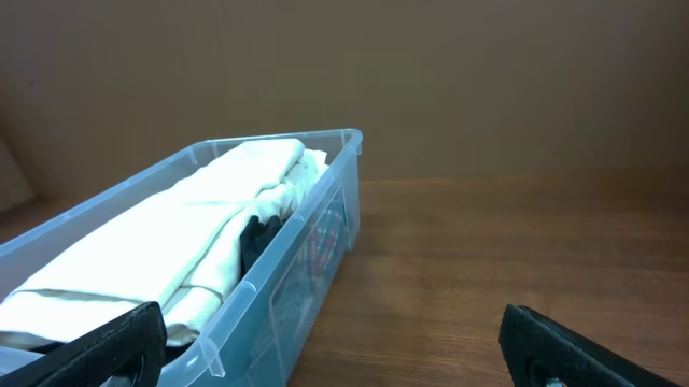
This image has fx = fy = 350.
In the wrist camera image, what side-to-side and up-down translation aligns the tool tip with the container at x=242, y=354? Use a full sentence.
You point straight at the container at x=242, y=354 after moving 57 mm to the left and 98 mm down.
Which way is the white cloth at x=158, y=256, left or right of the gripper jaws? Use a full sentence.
To reach the white cloth at x=158, y=256, the hand has to go left.
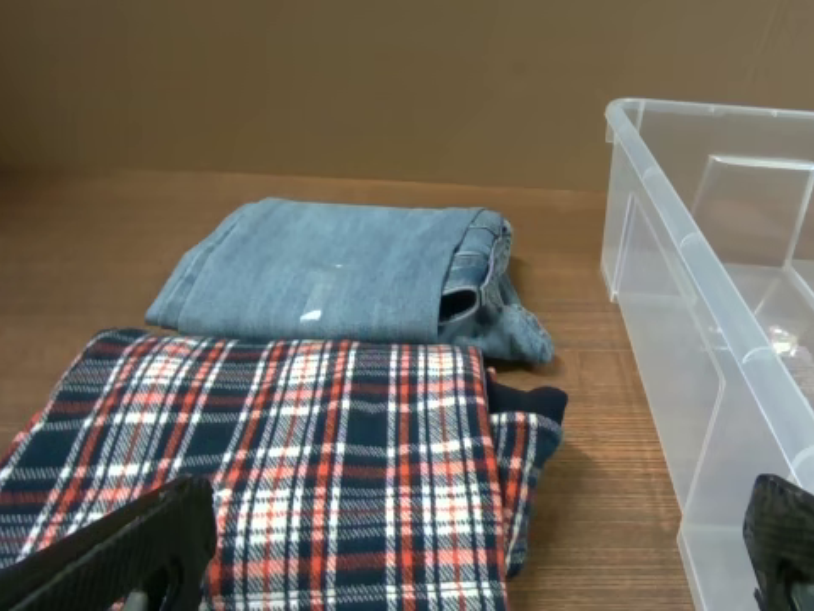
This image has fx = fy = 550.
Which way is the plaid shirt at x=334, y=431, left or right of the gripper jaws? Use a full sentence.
To reach the plaid shirt at x=334, y=431, the hand has to go left.
